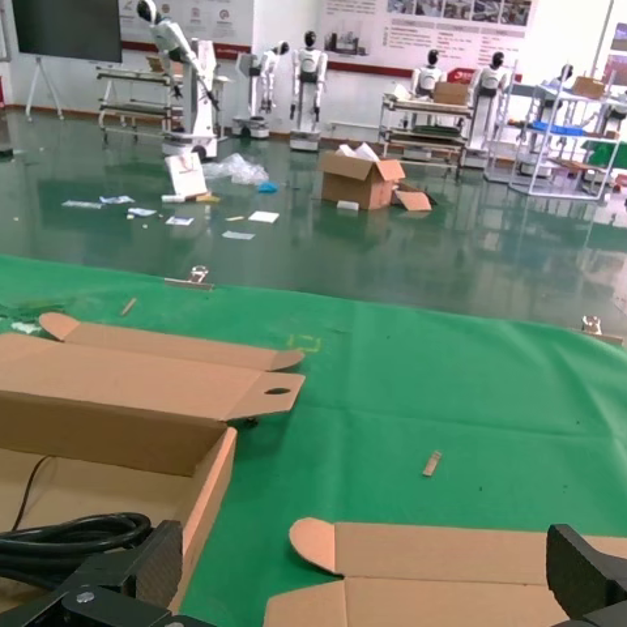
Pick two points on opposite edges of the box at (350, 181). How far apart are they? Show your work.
Actual size ~ 57.2 cm
Opposite edges: (323, 178), (392, 186)
Size in the image = sqrt((392 - 323)**2 + (186 - 178)**2) = 69 px
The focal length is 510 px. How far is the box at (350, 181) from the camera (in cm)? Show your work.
Depth = focal length * actual size / size in the image = 510 * 57.2 / 69 = 422.8 cm
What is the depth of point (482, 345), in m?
0.67
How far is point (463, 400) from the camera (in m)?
0.55
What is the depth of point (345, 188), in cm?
419.2
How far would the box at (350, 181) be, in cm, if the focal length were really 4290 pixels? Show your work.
Depth = focal length * actual size / size in the image = 4290 * 57.2 / 69 = 3556.3 cm
